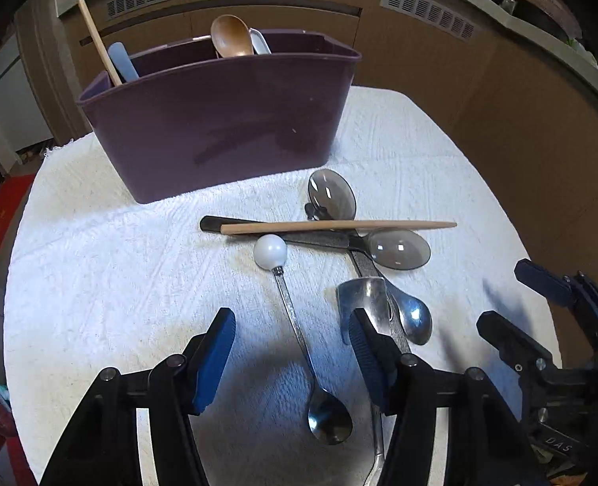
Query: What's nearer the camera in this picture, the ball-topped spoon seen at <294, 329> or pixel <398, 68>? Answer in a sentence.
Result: Looking at the ball-topped spoon seen at <294, 329> and pixel <398, 68>, the camera sits closer to the ball-topped spoon seen at <294, 329>.
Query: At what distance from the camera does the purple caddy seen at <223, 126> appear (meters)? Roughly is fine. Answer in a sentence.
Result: The distance from the camera to the purple caddy seen at <223, 126> is 0.14 meters.
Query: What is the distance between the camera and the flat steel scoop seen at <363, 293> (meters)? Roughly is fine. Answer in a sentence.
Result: The flat steel scoop seen at <363, 293> lies at roughly 0.15 meters from the camera.
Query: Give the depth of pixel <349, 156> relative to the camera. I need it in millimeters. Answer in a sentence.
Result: Measured from the camera, pixel <349, 156> is 226 millimeters away.
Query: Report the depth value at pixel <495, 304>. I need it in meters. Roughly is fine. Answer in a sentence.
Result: Pixel <495, 304> appears at a camera distance of 0.17 meters.
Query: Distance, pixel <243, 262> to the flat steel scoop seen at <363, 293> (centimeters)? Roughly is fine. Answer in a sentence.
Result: The segment joining pixel <243, 262> and the flat steel scoop seen at <363, 293> has a length of 8 centimeters.
